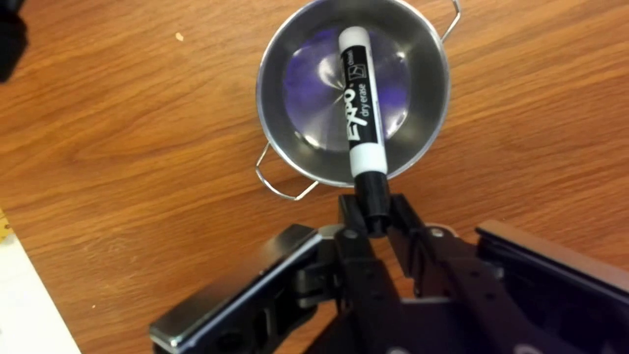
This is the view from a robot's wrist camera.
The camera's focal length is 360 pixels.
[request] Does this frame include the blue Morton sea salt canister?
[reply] no
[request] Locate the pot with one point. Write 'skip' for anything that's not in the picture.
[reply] <270, 93>
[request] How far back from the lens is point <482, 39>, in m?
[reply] 0.234 m
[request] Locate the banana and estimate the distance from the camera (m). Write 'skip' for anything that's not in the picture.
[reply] skip
